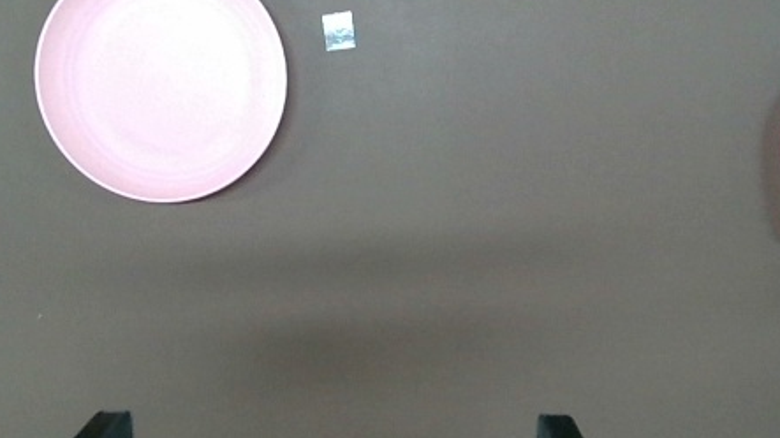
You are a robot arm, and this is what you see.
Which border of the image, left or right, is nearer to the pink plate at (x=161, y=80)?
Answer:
Left.
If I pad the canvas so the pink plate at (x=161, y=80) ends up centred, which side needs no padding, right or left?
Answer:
Right.
